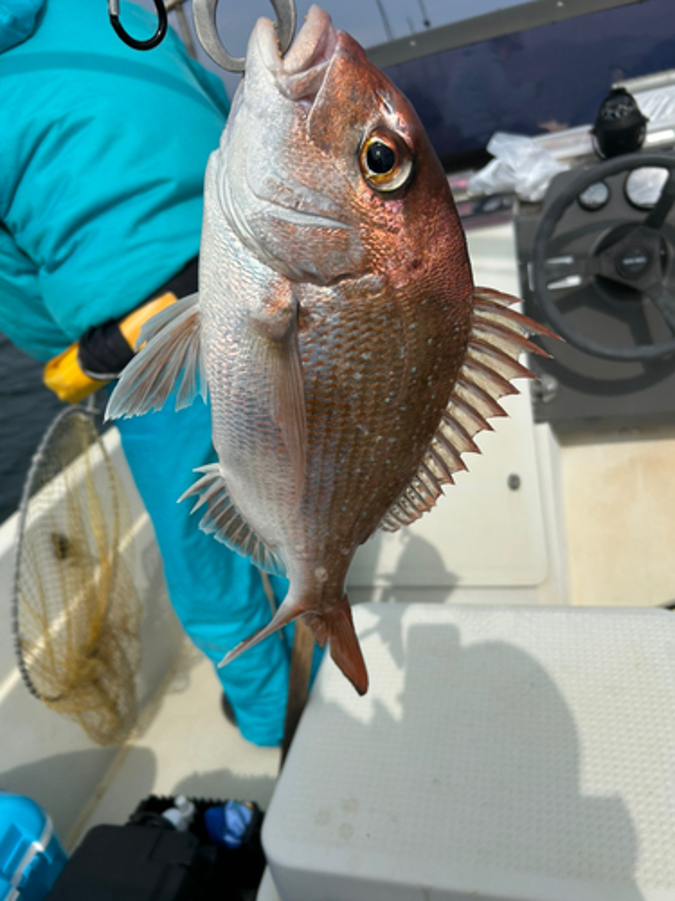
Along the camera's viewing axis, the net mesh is 1.53 m out.
